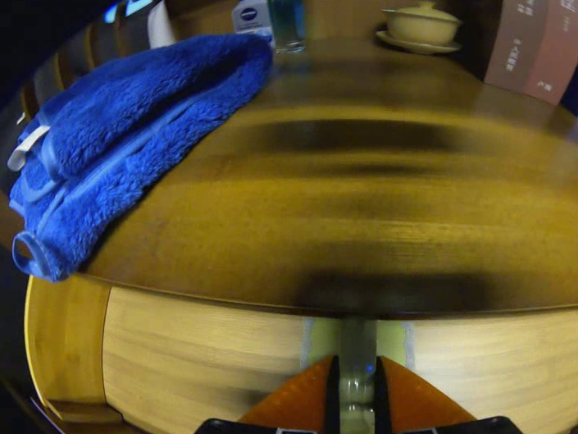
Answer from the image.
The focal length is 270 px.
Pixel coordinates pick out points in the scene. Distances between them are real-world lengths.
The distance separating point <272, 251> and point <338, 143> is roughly 60 mm.
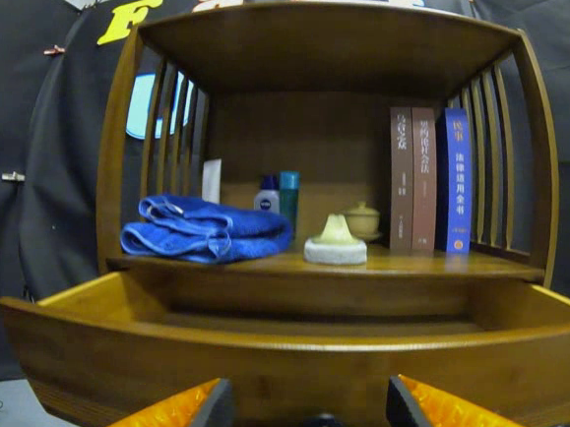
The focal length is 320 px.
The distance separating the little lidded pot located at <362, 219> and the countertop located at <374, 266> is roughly 226 mm.
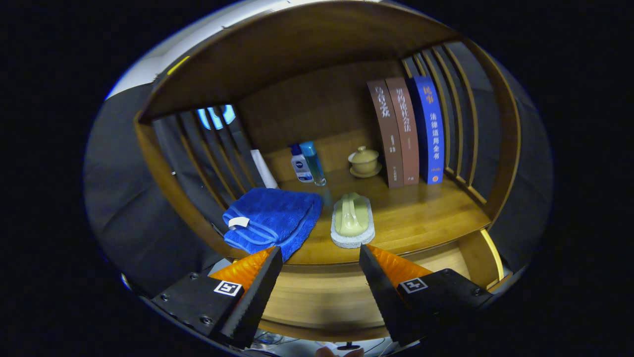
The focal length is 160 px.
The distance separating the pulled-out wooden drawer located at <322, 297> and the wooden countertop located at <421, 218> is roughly 225 mm.
